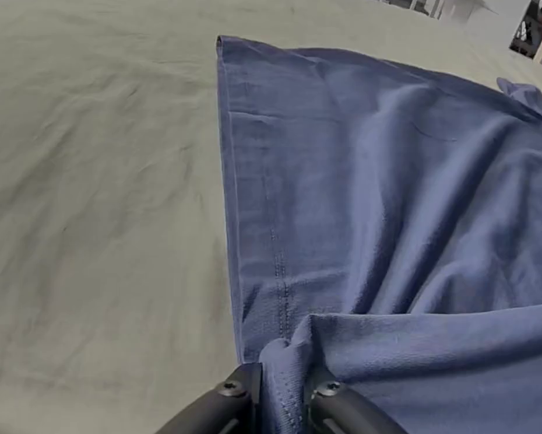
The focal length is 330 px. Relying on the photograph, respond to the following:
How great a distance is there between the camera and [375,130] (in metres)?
0.24

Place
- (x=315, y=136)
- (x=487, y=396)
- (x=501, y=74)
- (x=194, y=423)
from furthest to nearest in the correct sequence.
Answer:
(x=501, y=74) → (x=315, y=136) → (x=487, y=396) → (x=194, y=423)

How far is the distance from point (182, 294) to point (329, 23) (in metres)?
0.52

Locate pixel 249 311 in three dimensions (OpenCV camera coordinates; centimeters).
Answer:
(-0.9, 3.7, 12.6)

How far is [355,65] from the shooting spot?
0.34 metres

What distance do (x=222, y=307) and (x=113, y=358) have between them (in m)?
0.05

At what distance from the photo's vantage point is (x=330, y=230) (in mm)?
162

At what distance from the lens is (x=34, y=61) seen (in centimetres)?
27.4

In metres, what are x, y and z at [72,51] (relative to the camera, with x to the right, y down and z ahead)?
(-0.219, -0.182, 0.295)

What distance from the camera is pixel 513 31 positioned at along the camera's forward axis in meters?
2.02

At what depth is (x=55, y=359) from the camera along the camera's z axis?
103mm

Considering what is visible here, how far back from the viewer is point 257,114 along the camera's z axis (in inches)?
9.19

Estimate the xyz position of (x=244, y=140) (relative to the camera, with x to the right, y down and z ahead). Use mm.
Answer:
(-17, -49, 210)

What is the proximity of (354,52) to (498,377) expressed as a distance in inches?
13.63

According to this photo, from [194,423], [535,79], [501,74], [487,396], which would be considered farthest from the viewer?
[535,79]

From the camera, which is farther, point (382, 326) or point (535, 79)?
point (535, 79)

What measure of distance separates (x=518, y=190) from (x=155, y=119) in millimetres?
291

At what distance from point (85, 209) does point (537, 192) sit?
34.9 cm

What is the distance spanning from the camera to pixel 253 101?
0.24 meters

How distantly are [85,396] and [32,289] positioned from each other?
2.14 inches

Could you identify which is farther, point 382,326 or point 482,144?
point 482,144

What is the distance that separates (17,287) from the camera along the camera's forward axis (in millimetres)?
118

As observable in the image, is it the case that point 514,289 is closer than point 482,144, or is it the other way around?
point 514,289
